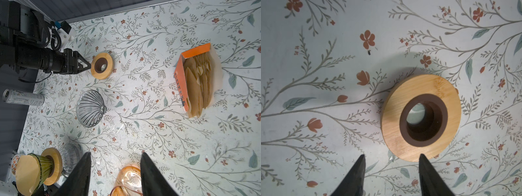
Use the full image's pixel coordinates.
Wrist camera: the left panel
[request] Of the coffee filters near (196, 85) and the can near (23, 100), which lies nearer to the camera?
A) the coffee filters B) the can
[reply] A
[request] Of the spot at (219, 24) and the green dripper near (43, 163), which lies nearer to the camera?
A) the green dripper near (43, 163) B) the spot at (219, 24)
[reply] A
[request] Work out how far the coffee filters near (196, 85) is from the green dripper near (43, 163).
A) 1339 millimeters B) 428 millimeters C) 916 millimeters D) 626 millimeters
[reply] B
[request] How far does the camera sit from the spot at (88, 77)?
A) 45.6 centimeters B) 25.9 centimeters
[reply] A
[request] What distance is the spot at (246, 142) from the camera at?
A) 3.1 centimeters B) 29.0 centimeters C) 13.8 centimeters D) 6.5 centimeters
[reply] B
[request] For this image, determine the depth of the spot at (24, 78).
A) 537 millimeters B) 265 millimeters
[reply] A
